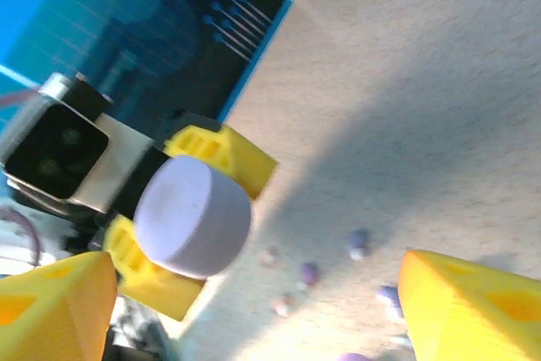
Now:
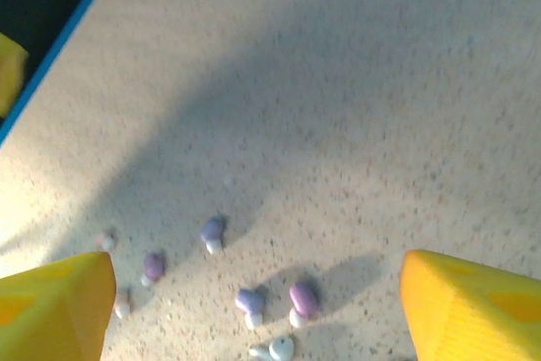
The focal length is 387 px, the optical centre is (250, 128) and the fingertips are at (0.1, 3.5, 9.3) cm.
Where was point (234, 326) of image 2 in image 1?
[377, 320]
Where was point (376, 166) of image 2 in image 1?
[502, 176]
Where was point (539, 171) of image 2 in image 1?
out of view
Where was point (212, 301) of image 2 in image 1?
[356, 300]
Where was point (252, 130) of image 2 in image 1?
[388, 159]
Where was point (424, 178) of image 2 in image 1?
out of view
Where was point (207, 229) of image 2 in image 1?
[351, 241]
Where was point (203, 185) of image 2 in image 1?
[347, 207]
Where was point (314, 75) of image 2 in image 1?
[440, 109]
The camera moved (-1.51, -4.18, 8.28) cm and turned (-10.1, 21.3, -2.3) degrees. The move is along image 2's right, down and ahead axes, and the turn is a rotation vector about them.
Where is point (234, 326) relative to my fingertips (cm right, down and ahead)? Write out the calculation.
In image 1: (377, 320)
Lens distortion: small
Corrected for the turn = (377, 320) rotated by (10.1, -21.3, 2.3) degrees = (220, 236)
Parallax in y = 236 - 326 = -90 px
Pixels from centre = 236 - 128 = 108 px
Depth = (focal length * move down - pixels from centre * move ahead) / parallax = (387 * (-4.18) - 108 * 8.28) / (-90) = (-1617.66 - 894.24) / (-90) = -2511.9 / (-90) = 27.9 cm
Right of the camera = (x - centre x) * depth / focal length = (234 - 250) * 27.9 / 387 = -1.2 cm
Down from the camera = (y - centre y) * depth / focal length = (326 - 128) * 27.9 / 387 = 14.3 cm
Offset = (right, down, depth) - fingertips = (-1.2, 14.3, 27.9) - (0.1, 3.5, 9.3) = (-1.3, 10.8, 18.6) cm
Between the fingers? no
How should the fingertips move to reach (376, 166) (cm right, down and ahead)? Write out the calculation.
In image 1: (502, 176)
Lens distortion: small
Corrected for the turn = (502, 176) rotated by (10.1, -21.3, 2.3) degrees = (329, 111)
Parallax in y = 111 - 166 = -55 px
Pixels from centre = 111 - 128 = -17 px
Depth = (focal length * move down - pixels from centre * move ahead) / parallax = (387 * (-4.18) - (-17) * 8.28) / (-55) = (-1617.66 - (-140.76)) / (-55) = -1476.9 / (-55) = 26.9 cm
Right of the camera = (x - centre x) * depth / focal length = (376 - 250) * 26.9 / 387 = 8.8 cm
Down from the camera = (y - centre y) * depth / focal length = (166 - 128) * 26.9 / 387 = 2.6 cm
Offset = (right, down, depth) - fingertips = (8.8, 2.6, 26.9) - (0.1, 3.5, 9.3) = (8.7, -0.9, 17.6) cm
Between the fingers? no
